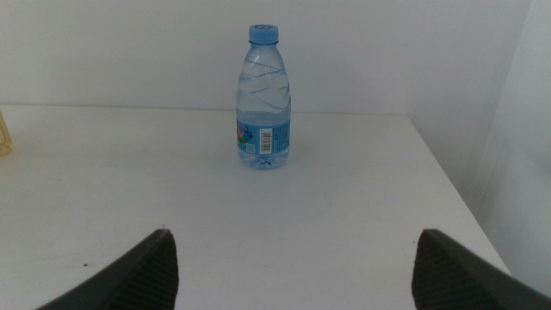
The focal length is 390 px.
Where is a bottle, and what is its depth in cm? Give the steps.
Position in the image: (263, 108)
Edges: (263, 25), (263, 169)
Size in pixels = 169 - 25 = 144 px
True size ≈ 16.6 cm
Depth = focal length · true size / size in pixels = 390 · 16.6 / 144 = 45.0 cm
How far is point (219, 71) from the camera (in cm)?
60.8
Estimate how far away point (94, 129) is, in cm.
56.6
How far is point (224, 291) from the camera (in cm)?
31.3
